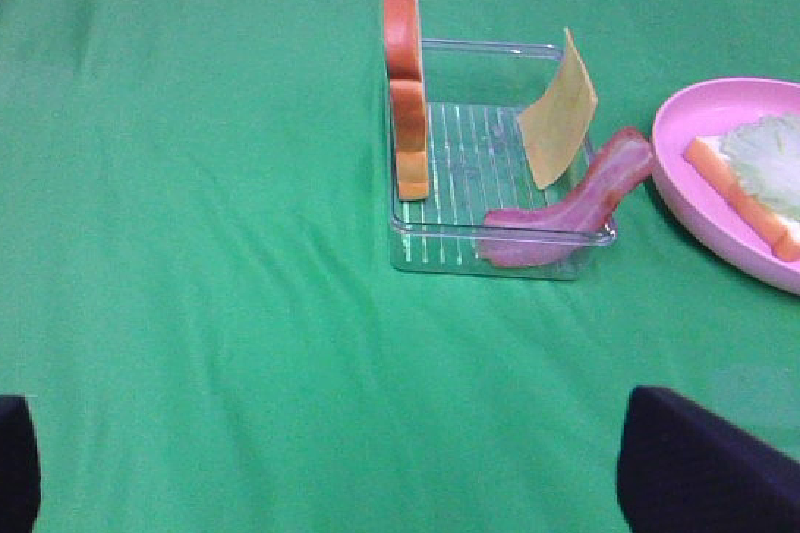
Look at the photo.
[request] How much space is there between your fingertips and the bacon near <626, 160>, in metres? Number only.
[reply] 0.364
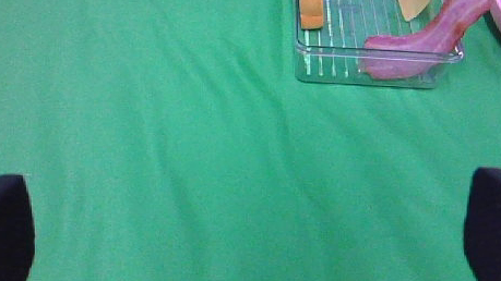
[request] How much space is there between your fingertips and the bacon near <467, 3>, in metres? Number only.
[reply] 0.364
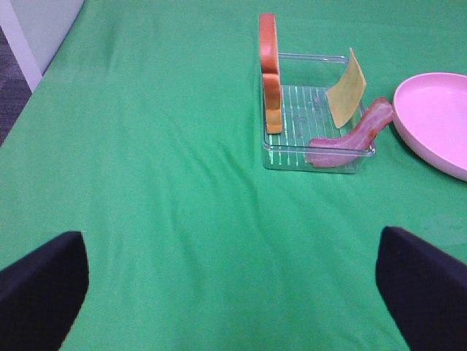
[request] How much space is there between your fingertips and the bacon near <380, 113>, in metres? Number only.
[reply] 0.364
